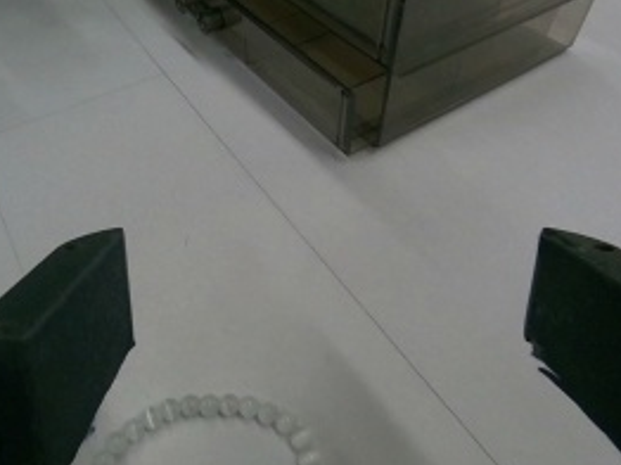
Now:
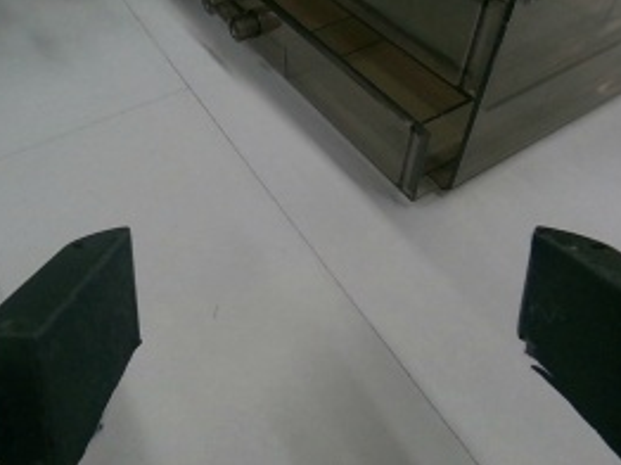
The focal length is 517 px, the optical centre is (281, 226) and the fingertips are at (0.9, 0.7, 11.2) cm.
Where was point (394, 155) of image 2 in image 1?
[331, 118]
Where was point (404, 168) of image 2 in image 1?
[338, 127]
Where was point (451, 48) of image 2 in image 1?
[369, 29]
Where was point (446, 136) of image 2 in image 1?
[374, 104]
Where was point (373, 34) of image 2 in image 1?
[318, 26]
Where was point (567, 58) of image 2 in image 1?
[465, 37]
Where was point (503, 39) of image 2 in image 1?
[403, 17]
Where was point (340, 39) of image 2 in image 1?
[292, 30]
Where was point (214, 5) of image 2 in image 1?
[185, 5]
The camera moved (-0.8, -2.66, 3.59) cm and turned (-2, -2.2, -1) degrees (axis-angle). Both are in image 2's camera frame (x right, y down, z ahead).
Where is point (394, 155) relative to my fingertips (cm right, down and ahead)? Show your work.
Same point in image 1: (331, 118)
Lens distortion: small
Corrected for the turn = (331, 118) rotated by (2, 2.2, 1) degrees = (354, 100)
Disparity in y = 100 - 155 = -55 px
Pixels from centre = 100 - 226 = -126 px
Depth = (focal length × move down - pixels from centre × move ahead) / disparity = (517 × (-2.66) - (-126) × 3.59) / (-55) = (-1375.22 - (-452.34)) / (-55) = -922.88 / (-55) = 16.8 cm
Right of the camera = (x - centre x) × depth / focal length = (394 - 281) × 16.8 / 517 = 3.7 cm
Down from the camera = (y - centre y) × depth / focal length = (155 - 226) × 16.8 / 517 = -2.3 cm
From the fingertips = (right, down, depth) - fingertips = (3.7, -2.3, 16.8) - (0.9, 0.7, 11.2) = (2.8, -3.0, 5.6) cm
Between the fingers? no
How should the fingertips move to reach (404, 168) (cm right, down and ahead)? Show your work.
Same point in image 1: (338, 127)
Lens distortion: small
Corrected for the turn = (338, 127) rotated by (2, 2.2, 1) degrees = (361, 109)
Disparity in y = 109 - 168 = -59 px
Pixels from centre = 109 - 226 = -117 px
Depth = (focal length × move down - pixels from centre × move ahead) / disparity = (517 × (-2.66) - (-117) × 3.59) / (-59) = (-1375.22 - (-420.03)) / (-59) = -955.19 / (-59) = 16.2 cm
Right of the camera = (x - centre x) × depth / focal length = (404 - 281) × 16.2 / 517 = 3.9 cm
Down from the camera = (y - centre y) × depth / focal length = (168 - 226) × 16.2 / 517 = -1.8 cm
From the fingertips = (right, down, depth) - fingertips = (3.9, -1.8, 16.2) - (0.9, 0.7, 11.2) = (3.0, -2.5, 5.0) cm
Between the fingers? no
